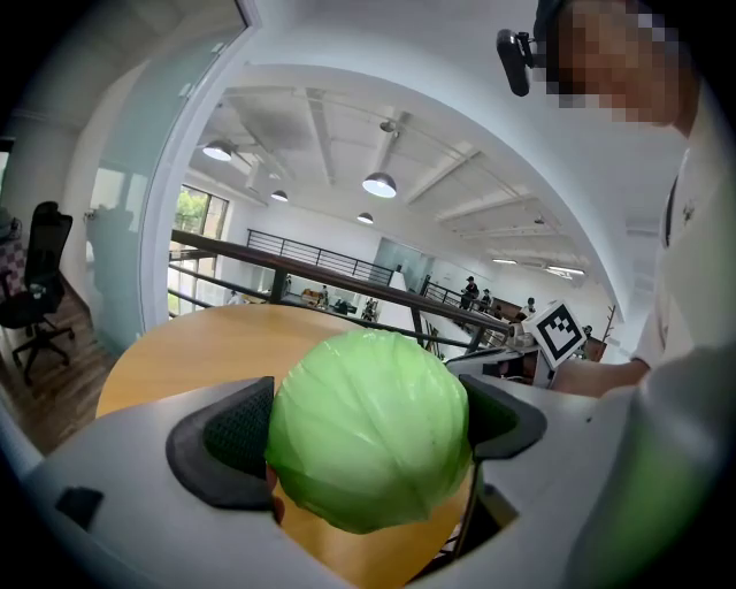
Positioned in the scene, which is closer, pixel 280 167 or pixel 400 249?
pixel 280 167

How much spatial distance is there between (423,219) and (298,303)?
6.64 metres

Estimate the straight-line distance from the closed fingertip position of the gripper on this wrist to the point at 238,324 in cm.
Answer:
65.4

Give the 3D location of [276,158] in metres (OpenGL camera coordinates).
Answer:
(-2.715, 3.994, -3.986)

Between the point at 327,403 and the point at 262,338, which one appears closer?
the point at 327,403

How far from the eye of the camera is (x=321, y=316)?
34.28 inches

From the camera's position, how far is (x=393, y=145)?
3.20 m

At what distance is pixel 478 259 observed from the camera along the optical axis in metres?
6.83

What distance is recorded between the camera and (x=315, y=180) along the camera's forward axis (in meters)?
5.45

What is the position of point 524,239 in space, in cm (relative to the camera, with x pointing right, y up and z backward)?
(510.0, 174.6, -438.6)

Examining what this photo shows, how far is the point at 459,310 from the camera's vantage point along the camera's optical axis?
3.376ft

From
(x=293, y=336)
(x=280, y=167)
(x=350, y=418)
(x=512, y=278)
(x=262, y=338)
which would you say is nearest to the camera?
(x=350, y=418)

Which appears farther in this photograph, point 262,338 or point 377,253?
point 377,253

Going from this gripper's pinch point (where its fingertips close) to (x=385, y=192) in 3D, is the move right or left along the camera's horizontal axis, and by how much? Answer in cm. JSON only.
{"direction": "right", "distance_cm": 25.1}

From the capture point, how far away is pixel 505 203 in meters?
3.19

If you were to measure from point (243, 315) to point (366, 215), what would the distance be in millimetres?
5381

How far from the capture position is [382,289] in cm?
93.7

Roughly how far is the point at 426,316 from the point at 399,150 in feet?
16.70

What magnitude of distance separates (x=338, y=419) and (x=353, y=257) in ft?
22.14

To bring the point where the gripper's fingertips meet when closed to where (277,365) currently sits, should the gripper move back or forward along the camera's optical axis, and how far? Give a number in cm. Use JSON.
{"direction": "forward", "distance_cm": 33.3}

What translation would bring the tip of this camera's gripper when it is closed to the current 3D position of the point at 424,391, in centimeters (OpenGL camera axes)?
(2.2, 0.1, 2.7)

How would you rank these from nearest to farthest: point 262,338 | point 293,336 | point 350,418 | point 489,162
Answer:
1. point 350,418
2. point 262,338
3. point 293,336
4. point 489,162

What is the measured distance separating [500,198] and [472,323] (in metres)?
4.08

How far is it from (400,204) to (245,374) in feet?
22.72

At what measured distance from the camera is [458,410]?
0.270 ft

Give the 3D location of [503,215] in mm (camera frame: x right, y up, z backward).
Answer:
(3825, 2212, -3959)

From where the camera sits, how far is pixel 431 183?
13.187 feet
